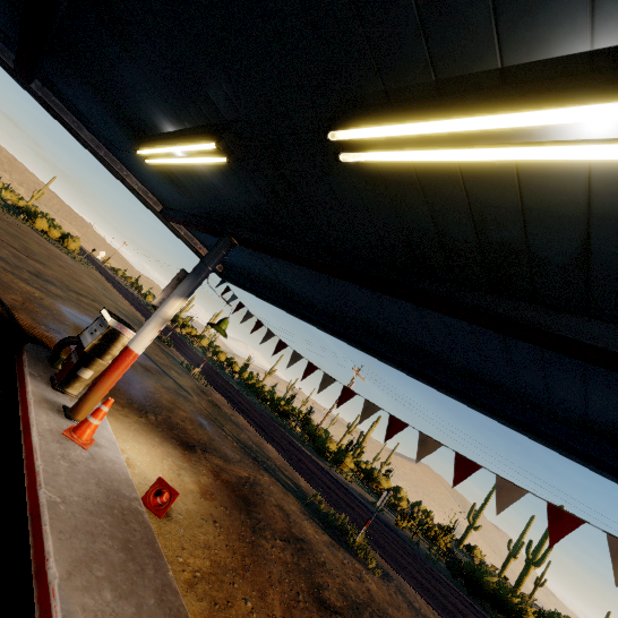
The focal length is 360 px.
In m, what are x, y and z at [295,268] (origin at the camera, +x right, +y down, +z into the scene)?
(-0.24, -0.68, 6.15)

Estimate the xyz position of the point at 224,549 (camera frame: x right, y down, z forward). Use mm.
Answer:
(-1350, 3822, 5630)

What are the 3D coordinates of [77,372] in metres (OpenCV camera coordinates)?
(-4.04, 1.12, 6.06)

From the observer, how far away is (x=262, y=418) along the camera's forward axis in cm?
2419

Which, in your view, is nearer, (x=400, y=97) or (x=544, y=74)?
(x=544, y=74)

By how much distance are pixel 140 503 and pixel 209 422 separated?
776 centimetres

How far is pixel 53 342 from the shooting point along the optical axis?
871 cm

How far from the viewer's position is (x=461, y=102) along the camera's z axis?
1.81 m

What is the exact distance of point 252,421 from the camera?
1923 cm

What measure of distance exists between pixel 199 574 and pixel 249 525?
2.47 m

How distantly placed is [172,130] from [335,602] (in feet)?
27.0

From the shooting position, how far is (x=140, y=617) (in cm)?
318

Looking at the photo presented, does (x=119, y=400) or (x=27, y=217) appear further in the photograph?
(x=27, y=217)

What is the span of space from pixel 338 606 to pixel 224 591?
2.98 m

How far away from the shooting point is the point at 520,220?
2.33 m

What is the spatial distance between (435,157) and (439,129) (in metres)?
0.19

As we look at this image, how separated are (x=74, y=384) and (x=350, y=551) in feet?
27.3

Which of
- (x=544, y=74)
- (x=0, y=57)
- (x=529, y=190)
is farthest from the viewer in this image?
(x=0, y=57)

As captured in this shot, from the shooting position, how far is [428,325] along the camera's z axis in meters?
4.56

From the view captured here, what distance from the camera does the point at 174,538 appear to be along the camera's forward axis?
494cm

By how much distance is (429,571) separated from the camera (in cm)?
1588

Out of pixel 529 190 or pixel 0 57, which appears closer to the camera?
pixel 529 190

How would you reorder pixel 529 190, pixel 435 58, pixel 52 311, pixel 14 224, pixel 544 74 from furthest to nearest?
pixel 14 224
pixel 52 311
pixel 529 190
pixel 435 58
pixel 544 74
